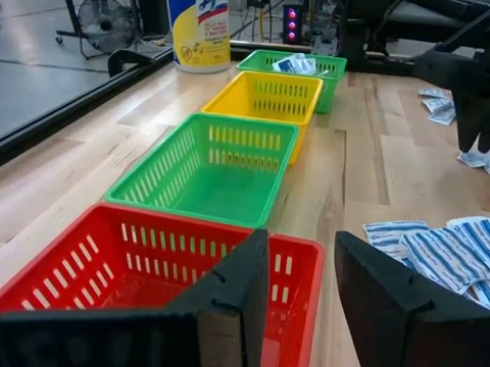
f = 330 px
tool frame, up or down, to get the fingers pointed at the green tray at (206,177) Down
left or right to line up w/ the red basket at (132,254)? Left
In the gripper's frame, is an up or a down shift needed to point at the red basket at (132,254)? Down
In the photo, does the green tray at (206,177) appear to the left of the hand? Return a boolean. True
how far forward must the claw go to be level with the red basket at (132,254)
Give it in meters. Around 0.119 meters
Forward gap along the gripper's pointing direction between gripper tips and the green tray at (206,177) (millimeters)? Around 252 millimeters
